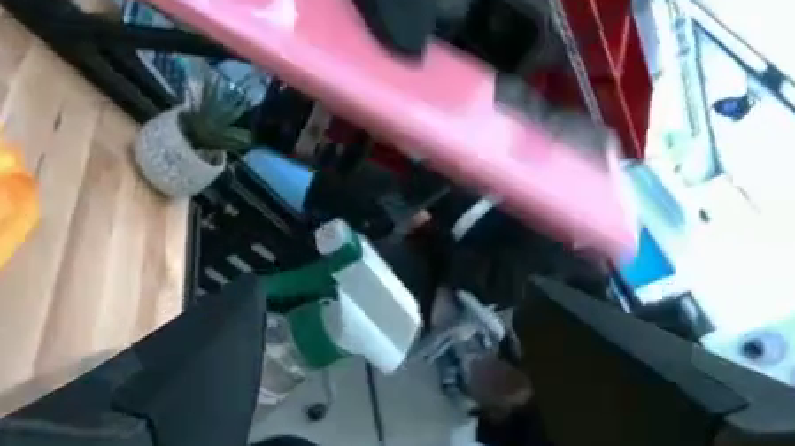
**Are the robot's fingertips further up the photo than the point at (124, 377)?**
yes

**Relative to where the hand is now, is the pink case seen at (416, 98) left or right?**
right

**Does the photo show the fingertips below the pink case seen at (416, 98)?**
yes

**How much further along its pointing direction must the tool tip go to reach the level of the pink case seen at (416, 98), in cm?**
6.1

